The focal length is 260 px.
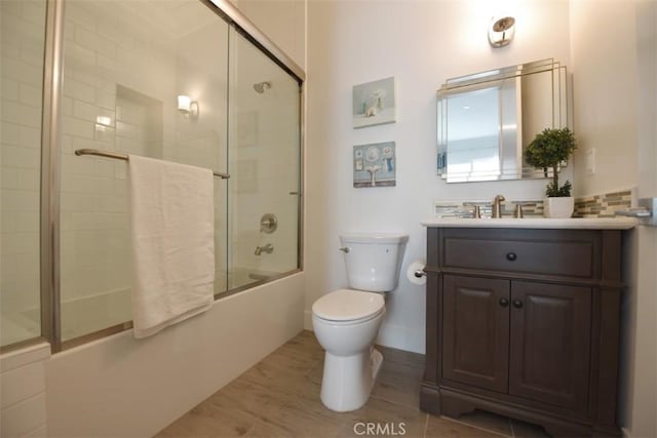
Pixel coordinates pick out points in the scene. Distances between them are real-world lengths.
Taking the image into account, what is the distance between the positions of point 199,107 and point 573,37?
2218 mm

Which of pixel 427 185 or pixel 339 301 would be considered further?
pixel 427 185

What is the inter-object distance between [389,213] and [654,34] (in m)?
1.24

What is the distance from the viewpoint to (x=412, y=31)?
1.69 meters

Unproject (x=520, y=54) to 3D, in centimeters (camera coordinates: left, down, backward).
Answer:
(-108, -92, -145)

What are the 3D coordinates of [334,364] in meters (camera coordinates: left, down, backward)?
(-0.03, 0.68, -1.21)

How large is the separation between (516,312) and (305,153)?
1645 mm

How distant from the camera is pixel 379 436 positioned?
1.04m

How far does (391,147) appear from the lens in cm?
174

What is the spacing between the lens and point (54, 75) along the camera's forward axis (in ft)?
2.72

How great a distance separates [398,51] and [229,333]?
79.7 inches

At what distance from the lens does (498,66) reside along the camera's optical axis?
4.92ft

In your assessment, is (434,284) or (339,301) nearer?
(434,284)

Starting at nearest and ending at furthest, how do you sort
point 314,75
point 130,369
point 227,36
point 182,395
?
point 130,369
point 182,395
point 227,36
point 314,75

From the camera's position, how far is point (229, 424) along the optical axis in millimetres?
1098

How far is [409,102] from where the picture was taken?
1698 mm

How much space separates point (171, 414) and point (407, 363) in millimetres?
1223

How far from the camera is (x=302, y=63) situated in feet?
6.73

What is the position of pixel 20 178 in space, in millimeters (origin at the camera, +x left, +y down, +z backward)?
(1398, -181, -1178)

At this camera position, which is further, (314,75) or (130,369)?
(314,75)

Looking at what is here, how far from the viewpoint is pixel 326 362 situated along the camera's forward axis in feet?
4.02

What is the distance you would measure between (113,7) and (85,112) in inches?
27.6

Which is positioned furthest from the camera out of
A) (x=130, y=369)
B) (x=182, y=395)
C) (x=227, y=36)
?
(x=227, y=36)
